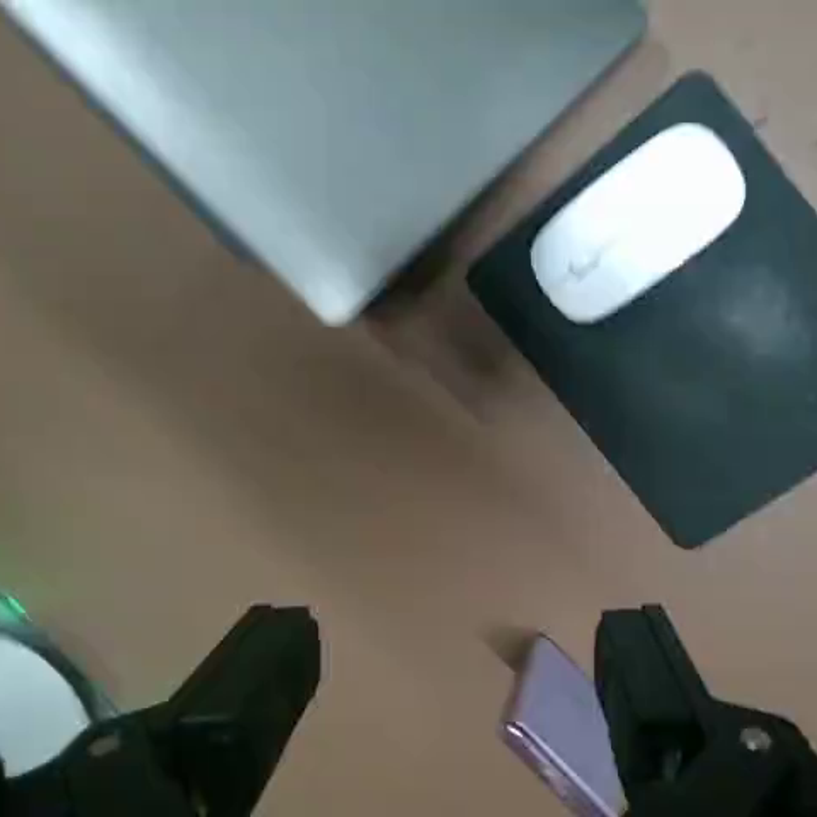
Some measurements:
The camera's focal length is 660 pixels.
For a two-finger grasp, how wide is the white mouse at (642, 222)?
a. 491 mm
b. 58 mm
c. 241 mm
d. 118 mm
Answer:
b
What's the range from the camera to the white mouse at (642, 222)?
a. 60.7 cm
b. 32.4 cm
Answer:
b
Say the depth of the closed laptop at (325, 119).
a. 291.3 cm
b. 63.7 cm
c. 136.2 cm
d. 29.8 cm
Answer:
d
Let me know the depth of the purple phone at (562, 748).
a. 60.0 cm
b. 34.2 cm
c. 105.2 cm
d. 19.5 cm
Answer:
b
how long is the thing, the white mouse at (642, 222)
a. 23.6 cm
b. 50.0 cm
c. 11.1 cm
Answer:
c
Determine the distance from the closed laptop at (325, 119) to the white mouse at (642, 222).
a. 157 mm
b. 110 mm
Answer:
a
